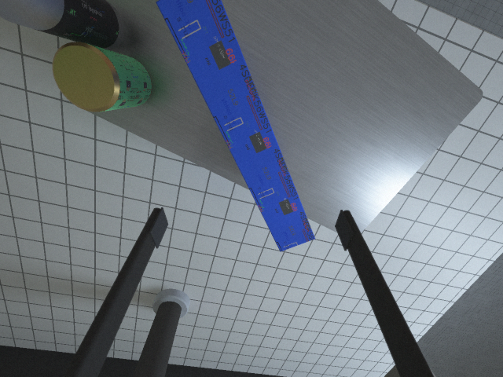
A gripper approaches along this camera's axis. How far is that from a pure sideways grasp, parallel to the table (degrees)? 65 degrees.
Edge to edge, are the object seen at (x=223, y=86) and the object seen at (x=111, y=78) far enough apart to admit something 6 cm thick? Yes.
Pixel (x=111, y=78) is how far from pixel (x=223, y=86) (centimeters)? 16 cm.
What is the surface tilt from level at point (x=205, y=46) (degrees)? 0 degrees.
